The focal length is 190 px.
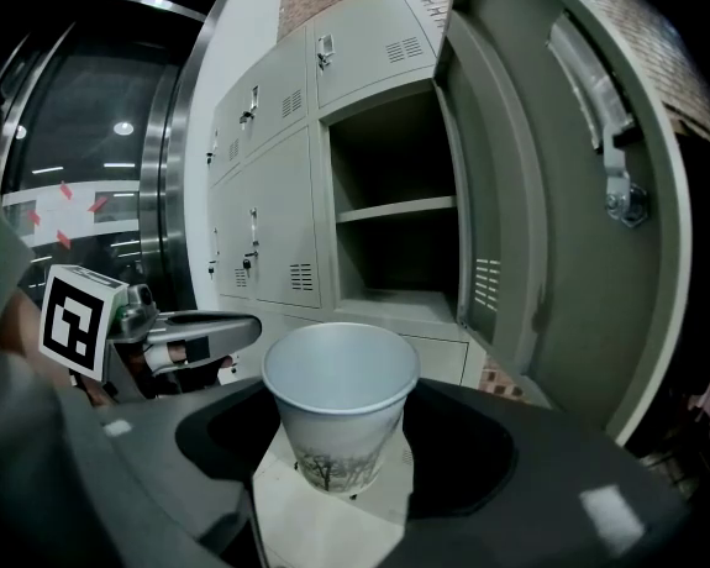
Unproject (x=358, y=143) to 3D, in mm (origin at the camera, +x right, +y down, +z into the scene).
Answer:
(14, -374, 434)

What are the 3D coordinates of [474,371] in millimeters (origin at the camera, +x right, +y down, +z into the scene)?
(201, 143, 266)

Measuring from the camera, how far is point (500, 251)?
0.161 m

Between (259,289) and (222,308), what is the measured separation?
1.040ft

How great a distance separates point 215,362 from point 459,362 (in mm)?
343

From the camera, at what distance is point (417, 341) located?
0.308m

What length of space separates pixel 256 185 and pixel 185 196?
0.401 m

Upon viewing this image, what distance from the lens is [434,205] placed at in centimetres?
31.2

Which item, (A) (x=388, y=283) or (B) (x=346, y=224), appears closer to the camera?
(B) (x=346, y=224)

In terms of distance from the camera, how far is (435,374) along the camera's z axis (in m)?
0.300

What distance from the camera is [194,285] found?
1.943 ft

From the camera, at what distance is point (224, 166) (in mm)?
515

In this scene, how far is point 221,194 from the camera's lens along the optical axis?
0.540m

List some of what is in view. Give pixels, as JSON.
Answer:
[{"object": "cup", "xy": [341, 392]}]

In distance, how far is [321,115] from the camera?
12.50 inches

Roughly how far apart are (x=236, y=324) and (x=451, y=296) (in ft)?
1.524

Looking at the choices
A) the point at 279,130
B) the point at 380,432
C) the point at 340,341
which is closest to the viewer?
the point at 380,432

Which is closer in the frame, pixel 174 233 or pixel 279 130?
pixel 279 130
